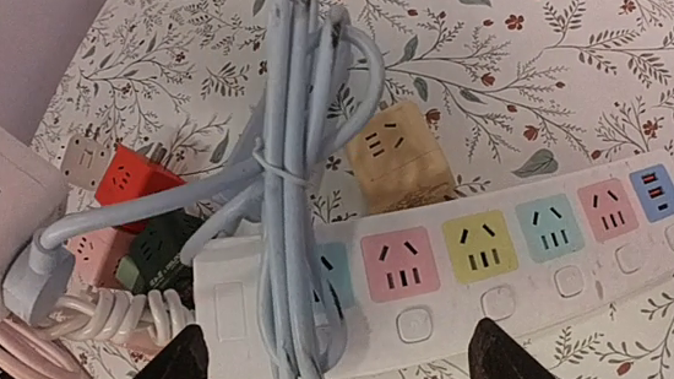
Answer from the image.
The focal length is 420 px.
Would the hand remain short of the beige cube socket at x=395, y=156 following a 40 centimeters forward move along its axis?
no
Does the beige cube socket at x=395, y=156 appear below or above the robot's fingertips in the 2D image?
above
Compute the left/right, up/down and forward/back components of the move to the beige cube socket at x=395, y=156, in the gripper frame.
39 millimeters to the right, 36 millimeters down, 165 millimeters forward
